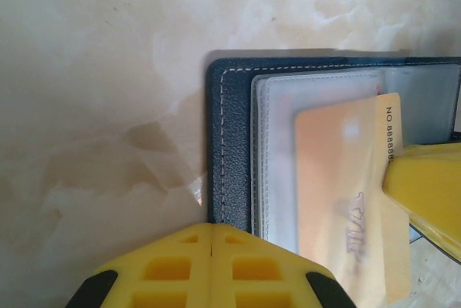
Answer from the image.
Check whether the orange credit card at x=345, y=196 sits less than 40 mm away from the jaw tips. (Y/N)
N
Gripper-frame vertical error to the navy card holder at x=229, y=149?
up by 3 cm
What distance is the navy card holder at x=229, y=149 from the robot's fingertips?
3 cm
